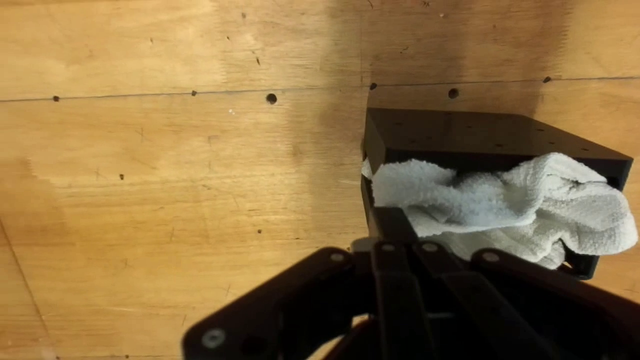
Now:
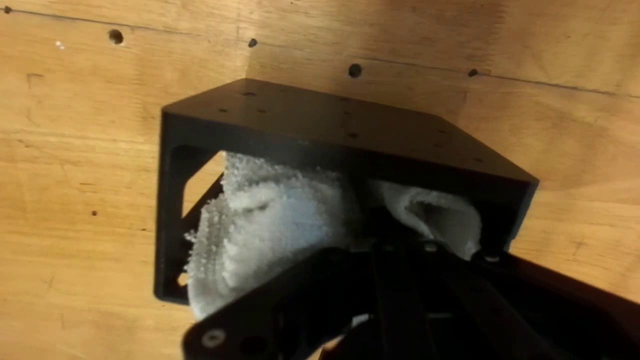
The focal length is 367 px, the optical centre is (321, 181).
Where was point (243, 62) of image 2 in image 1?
[367, 101]
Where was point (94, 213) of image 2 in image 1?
[259, 231]
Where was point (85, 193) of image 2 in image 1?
[251, 217]
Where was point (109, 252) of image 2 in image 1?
[271, 259]
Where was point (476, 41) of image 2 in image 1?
[546, 56]
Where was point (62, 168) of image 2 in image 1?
[234, 200]
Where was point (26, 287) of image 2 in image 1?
[209, 295]
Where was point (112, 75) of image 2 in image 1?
[270, 127]
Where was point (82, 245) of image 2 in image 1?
[250, 256]
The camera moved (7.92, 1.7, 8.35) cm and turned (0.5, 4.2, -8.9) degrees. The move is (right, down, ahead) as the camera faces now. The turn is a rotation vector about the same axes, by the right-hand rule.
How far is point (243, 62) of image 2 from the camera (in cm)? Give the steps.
In image 1: (367, 101)
Lens distortion: small
Without the rotation = (367, 101) rotated by (-0.5, -4.2, 8.9) degrees = (351, 111)
Shift in x = 351 - 243 = 108 px
Pixels from centre = 351 - 321 = 30 px
Depth = (focal length × move right - pixels from centre × move ahead) / shift = (367 × 7.92 - 30 × 8.35) / 108 = (2906.64 - 250.5) / 108 = 2656.14 / 108 = 24.6 cm
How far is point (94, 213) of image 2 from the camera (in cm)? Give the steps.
In image 1: (259, 231)
Lens distortion: small
Without the rotation = (259, 231) rotated by (-0.5, -4.2, 8.9) degrees = (224, 223)
Shift in x = 224 - 94 = 130 px
Pixels from centre = 224 - 321 = -97 px
Depth = (focal length × move right - pixels from centre × move ahead) / shift = (367 × 7.92 - (-97) × 8.35) / 130 = (2906.64 - (-809.95)) / 130 = 3716.59 / 130 = 28.6 cm
